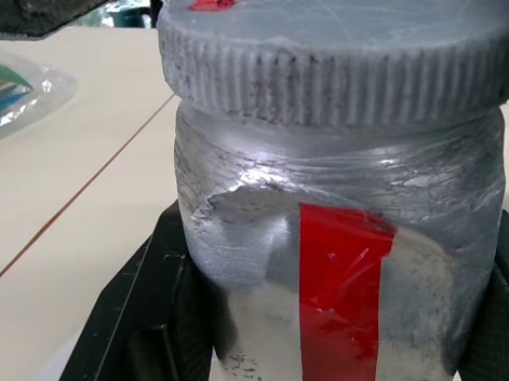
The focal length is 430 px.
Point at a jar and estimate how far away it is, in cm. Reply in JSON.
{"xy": [336, 262], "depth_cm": 5.7}
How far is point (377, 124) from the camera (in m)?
0.050
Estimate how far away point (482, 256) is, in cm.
6.1
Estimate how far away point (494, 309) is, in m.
0.064
